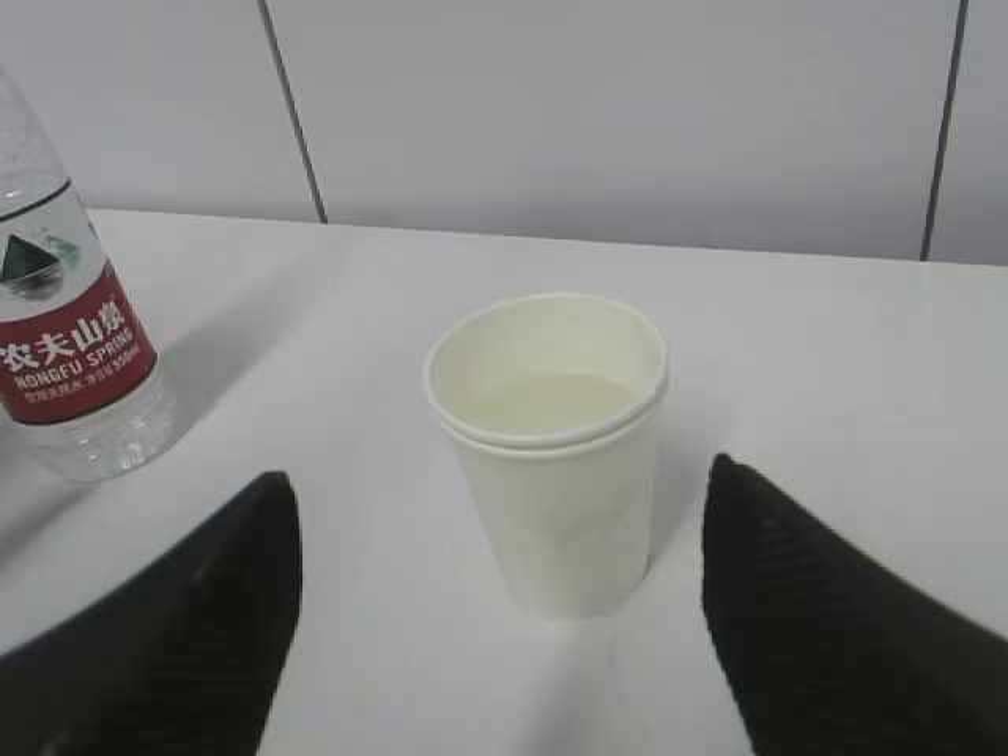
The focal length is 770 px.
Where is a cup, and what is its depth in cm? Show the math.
Location: (547, 385)
Edge pixels: (515, 299), (636, 585)
Apparent size = √((636 - 515)² + (585 - 299)²) = 311 px
Real size ≈ 10.6 cm
Distance = focal length · real size / apparent size = 770 · 10.6 / 311 = 26.2 cm
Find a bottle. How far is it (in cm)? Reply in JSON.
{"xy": [88, 400], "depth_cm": 34.7}
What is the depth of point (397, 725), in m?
0.239
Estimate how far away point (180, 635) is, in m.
0.081
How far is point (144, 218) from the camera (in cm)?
65.4
